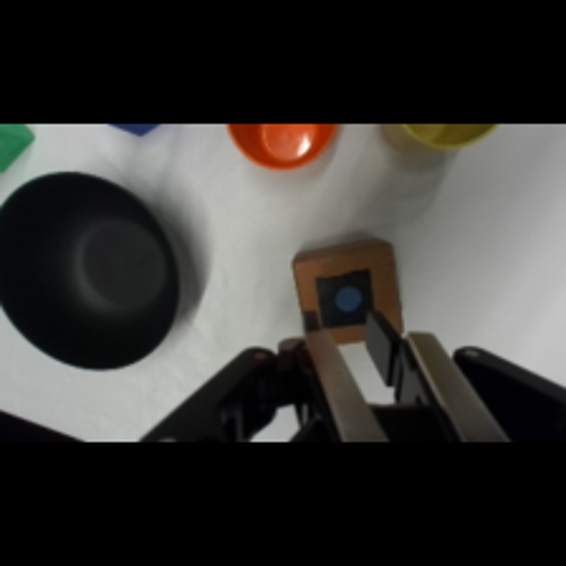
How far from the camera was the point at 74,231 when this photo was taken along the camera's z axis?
302mm

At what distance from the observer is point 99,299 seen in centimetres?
32.2

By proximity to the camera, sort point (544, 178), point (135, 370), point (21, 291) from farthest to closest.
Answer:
point (135, 370)
point (21, 291)
point (544, 178)

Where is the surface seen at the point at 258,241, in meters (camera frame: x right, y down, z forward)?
(-0.024, -0.044, 0.297)

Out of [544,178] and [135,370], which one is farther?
[135,370]

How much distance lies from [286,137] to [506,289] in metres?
0.247

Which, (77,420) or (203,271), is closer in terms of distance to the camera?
(203,271)

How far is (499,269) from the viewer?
0.284m

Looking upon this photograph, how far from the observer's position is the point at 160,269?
1.021 feet

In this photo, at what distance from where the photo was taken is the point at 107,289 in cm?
32.0

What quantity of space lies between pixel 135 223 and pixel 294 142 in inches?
6.77

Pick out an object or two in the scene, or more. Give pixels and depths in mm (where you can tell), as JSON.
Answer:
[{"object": "yellow cup", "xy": [438, 132]}, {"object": "bowl", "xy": [89, 269], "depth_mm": 316}, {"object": "block", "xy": [347, 294], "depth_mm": 256}, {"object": "orange cup", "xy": [281, 140], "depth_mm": 270}]

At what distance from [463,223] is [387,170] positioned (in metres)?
0.085

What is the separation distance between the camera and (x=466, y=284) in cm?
29.0

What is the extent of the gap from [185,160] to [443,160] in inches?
9.16

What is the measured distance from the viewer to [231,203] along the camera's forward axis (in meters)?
0.292

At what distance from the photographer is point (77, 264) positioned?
1.031 feet

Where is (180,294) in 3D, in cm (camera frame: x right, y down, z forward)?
(-8.5, 0.6, 25.2)
